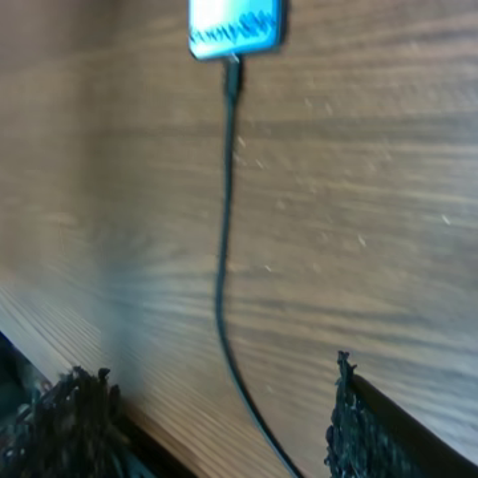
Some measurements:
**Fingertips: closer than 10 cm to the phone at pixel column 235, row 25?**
nope

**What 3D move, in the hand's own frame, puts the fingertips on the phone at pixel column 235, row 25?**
0.5 cm right, 7.9 cm up, 20.3 cm forward

